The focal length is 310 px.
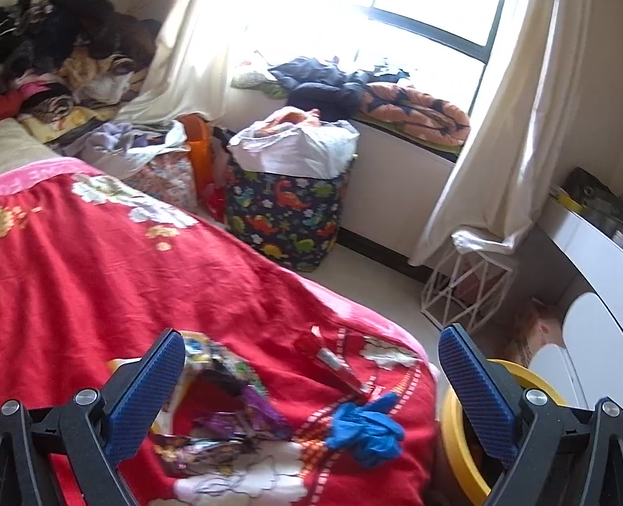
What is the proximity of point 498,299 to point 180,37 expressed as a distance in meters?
2.032

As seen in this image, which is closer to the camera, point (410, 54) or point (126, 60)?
point (126, 60)

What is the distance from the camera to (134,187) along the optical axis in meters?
1.119

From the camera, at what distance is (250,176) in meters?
1.182

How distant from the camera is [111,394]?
69 mm

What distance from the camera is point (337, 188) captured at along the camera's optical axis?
124.0cm

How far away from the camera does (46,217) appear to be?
35.6cm

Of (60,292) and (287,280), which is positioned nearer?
(60,292)

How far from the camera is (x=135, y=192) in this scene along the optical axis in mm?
519

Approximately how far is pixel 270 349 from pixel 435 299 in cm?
116.4

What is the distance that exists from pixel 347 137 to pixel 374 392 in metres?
1.116

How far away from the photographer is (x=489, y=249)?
1.093 meters

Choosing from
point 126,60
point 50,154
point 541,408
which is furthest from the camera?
point 126,60

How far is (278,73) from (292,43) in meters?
0.448

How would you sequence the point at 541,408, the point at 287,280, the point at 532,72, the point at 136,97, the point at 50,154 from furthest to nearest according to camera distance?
the point at 136,97
the point at 532,72
the point at 50,154
the point at 287,280
the point at 541,408

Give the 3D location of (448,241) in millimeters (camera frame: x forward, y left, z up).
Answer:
(1337, -631, 51)

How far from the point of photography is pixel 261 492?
17.6 cm

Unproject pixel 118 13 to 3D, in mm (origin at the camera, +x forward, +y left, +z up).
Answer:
(1101, 1081, 1342)

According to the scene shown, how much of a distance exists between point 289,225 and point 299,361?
95.5 cm

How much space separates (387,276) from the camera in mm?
1558

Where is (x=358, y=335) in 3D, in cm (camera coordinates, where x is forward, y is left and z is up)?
(37.3, -5.7, -10.1)

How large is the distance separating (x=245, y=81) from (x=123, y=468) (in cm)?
176.7
